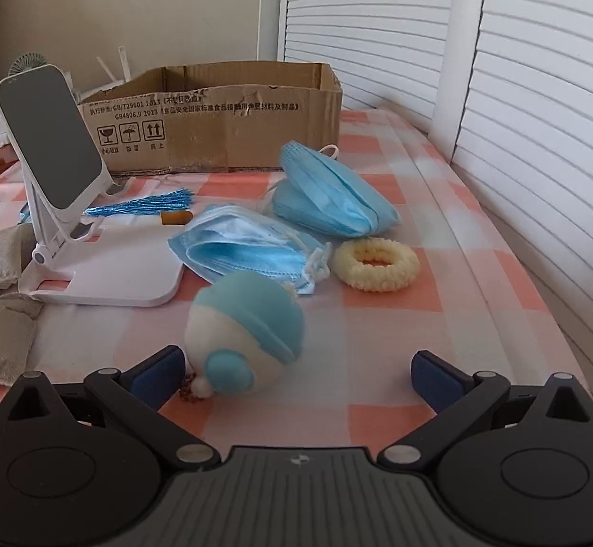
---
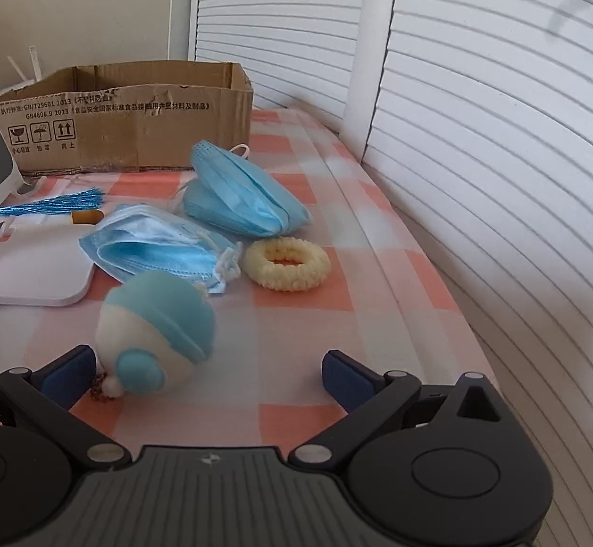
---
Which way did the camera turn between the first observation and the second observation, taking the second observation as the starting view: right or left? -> Left.
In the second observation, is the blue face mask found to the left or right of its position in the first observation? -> Left.
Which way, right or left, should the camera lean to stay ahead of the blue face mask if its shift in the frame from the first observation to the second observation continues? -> Left.
